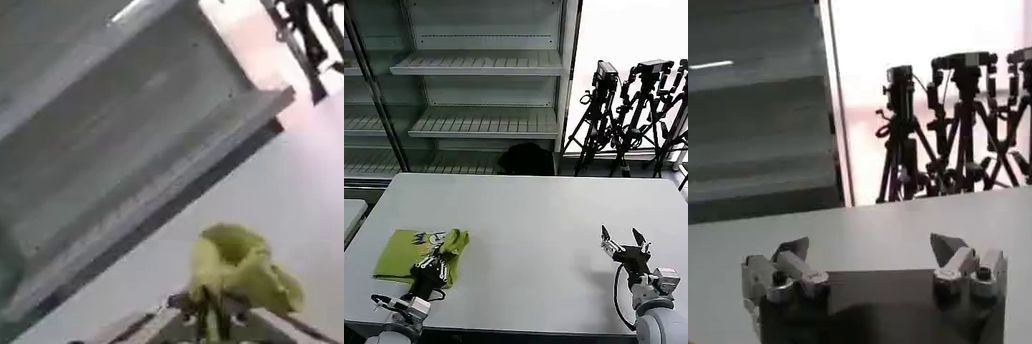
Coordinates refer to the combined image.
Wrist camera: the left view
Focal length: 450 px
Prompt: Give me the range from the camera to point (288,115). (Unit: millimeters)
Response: 1472 millimeters

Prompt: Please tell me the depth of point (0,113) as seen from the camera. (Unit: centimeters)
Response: 102 centimeters

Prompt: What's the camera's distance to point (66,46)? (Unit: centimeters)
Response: 140 centimeters

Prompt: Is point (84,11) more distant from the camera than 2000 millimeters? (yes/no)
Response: no

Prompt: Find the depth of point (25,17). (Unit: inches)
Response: 54 inches

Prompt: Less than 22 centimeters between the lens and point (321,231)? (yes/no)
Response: no

